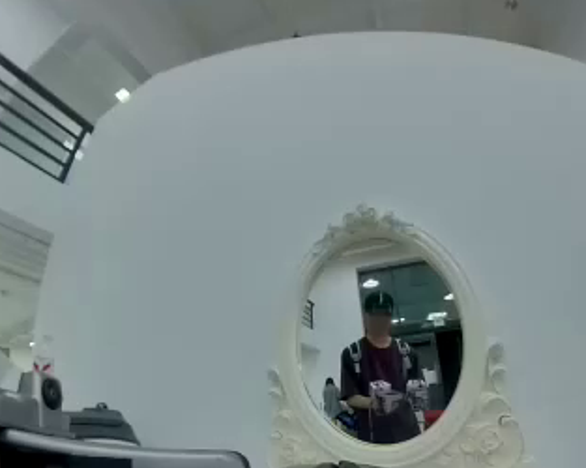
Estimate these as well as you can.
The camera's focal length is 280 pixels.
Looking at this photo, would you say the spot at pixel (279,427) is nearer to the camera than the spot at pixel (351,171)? Yep
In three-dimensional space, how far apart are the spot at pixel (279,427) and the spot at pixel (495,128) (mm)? About 1173 mm
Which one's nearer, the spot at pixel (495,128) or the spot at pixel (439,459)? The spot at pixel (439,459)
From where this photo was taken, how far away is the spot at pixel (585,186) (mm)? About 628 mm
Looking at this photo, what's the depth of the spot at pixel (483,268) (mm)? About 632 mm
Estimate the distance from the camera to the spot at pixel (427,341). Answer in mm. About 643 mm
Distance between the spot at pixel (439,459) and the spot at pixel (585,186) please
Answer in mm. About 913 mm
